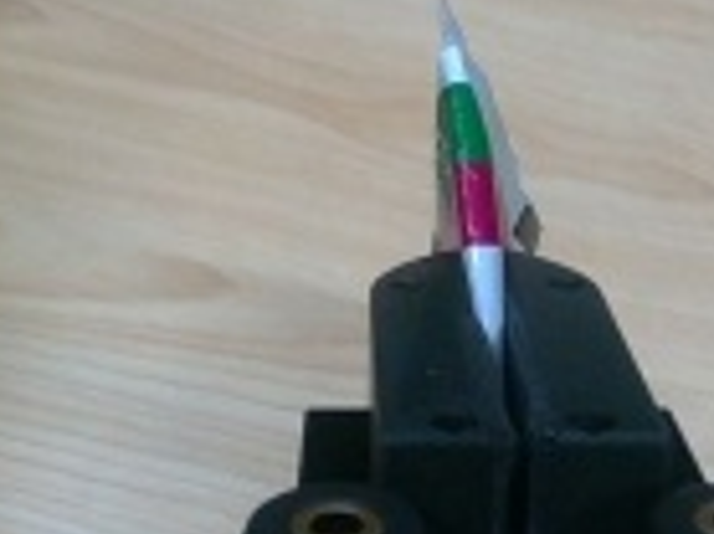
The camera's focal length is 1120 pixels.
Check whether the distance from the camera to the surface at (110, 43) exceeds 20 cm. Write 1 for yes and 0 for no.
1
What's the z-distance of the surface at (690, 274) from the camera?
23.4 cm
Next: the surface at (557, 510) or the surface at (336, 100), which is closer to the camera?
the surface at (557, 510)
